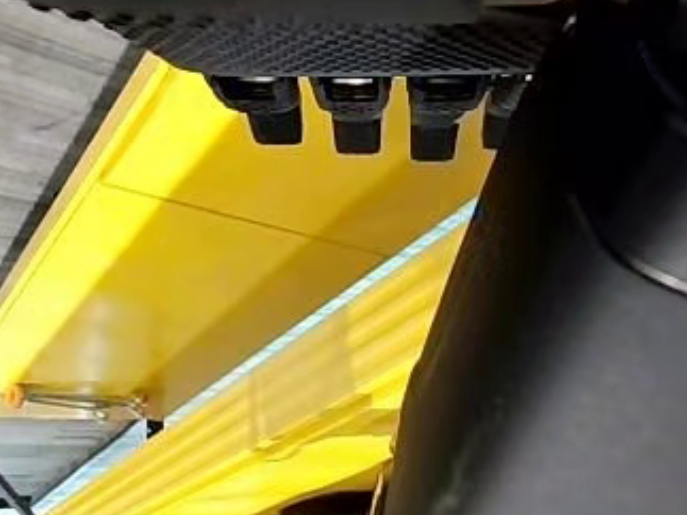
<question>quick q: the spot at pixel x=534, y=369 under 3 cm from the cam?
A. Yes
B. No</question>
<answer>B</answer>
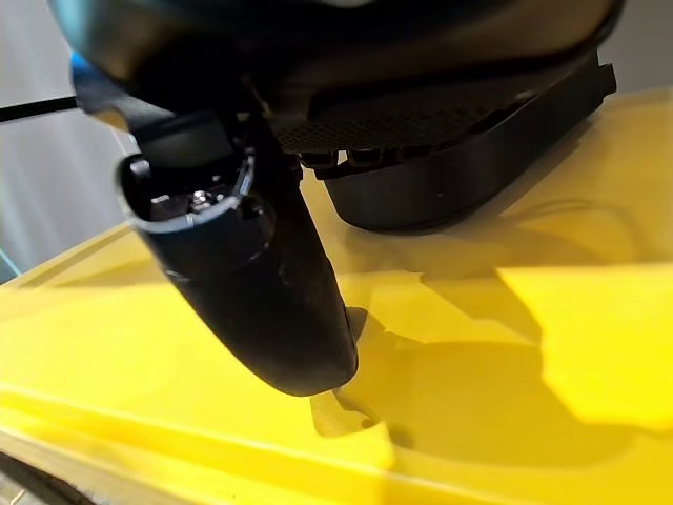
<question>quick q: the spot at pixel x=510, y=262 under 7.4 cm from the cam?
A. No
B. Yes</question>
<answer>A</answer>
